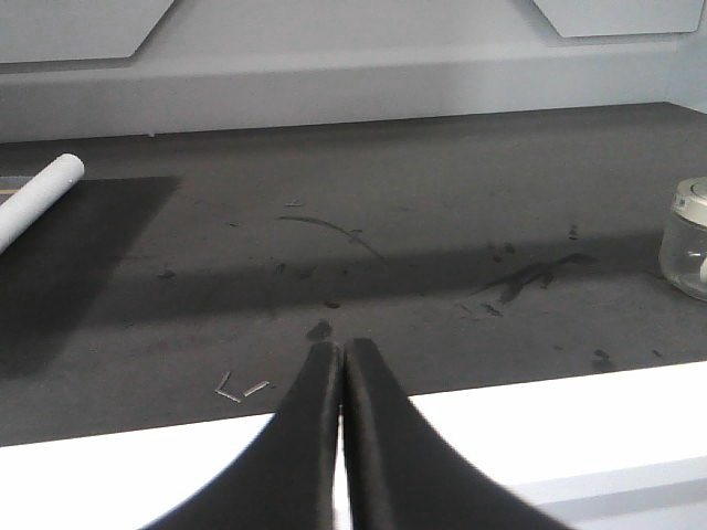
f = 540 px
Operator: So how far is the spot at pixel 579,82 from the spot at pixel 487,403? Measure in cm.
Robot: about 88.0 cm
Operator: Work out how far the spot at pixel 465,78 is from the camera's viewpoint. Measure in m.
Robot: about 0.987 m
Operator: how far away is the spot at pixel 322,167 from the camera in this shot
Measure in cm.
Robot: about 76.9 cm
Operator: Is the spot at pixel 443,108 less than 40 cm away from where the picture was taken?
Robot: no
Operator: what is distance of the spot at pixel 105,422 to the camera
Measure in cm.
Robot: about 33.8 cm
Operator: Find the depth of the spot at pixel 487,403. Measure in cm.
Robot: about 31.3 cm
